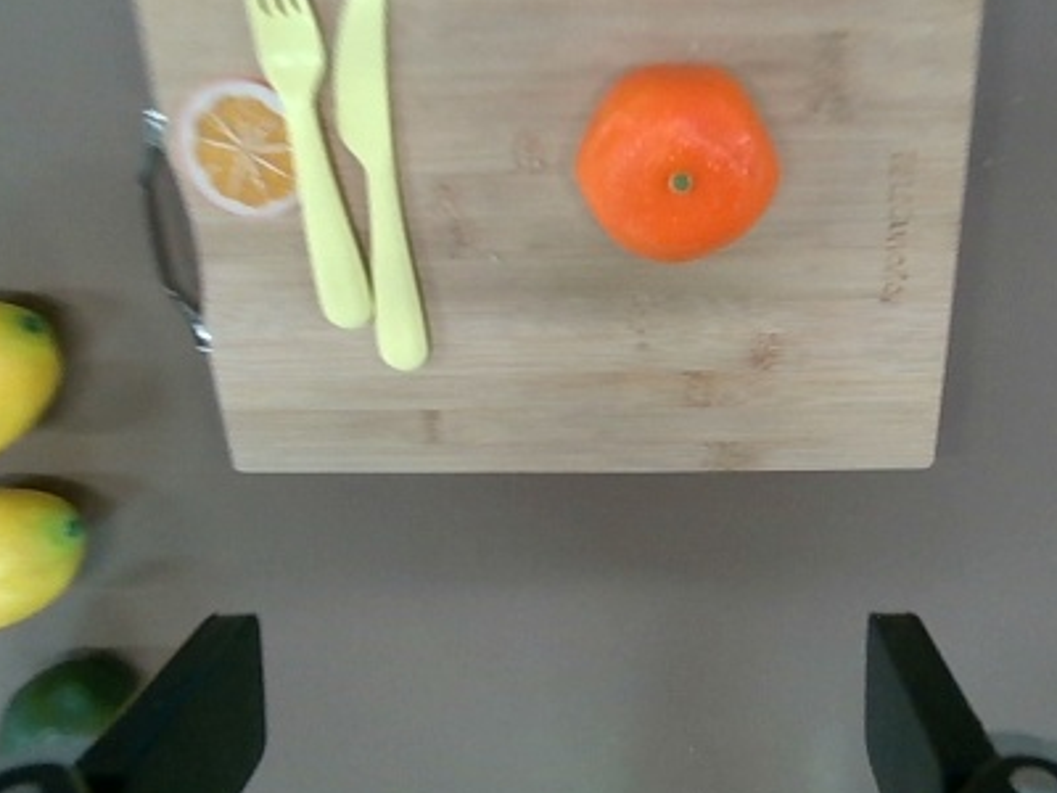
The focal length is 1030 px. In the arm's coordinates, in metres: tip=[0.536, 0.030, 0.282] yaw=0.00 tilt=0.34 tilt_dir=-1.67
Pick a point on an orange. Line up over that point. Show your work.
Orange: pixel (680, 170)
Where the gripper would land: (621, 171)
Offset right in the picture ≈ 0.021 m
Offset up in the picture ≈ 0.001 m
Picture right, in the arm's axes = (cos(yaw), sin(yaw)) = (cos(0.00), sin(0.00)) = (1.000, 0.000)
Picture up, in the arm's axes = (-sin(yaw), cos(yaw)) = (0.000, 1.000)
Move = offset right × picture right + offset up × picture up = 0.021 × (1.000, 0.000) + 0.001 × (0.000, 1.000) = (0.021, 0.001) m
New position = tip + move = (0.536, 0.030) + (0.021, 0.001) = (0.557, 0.031) m
Distance to move = √(0.021² + 0.001²) = 0.021 m
Already lined up (within 0.02 m)? 0.021 ≥ 0.02, so no
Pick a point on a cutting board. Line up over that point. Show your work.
Cutting board: pixel (791, 350)
Where the gripper would land: (621, 171)
Offset right in the picture ≈ 0.070 m
Offset up in the picture ≈ -0.105 m
Picture right, in the arm's axes = (cos(yaw), sin(yaw)) = (cos(0.00), sin(0.00)) = (1.000, 0.000)
Picture up, in the arm's axes = (-sin(yaw), cos(yaw)) = (0.000, 1.000)
Move = offset right × picture right + offset up × picture up = 0.070 × (1.000, 0.000) + (-0.105) × (0.000, 1.000) = (0.070, -0.105) m
New position = tip + move = (0.536, 0.030) + (0.070, -0.105) = (0.606, -0.075) m
Distance to move = √(0.070² + (-0.105)²) = 0.126 m
Already lined up (within 0.02 m)? 0.126 ≥ 0.02, so no
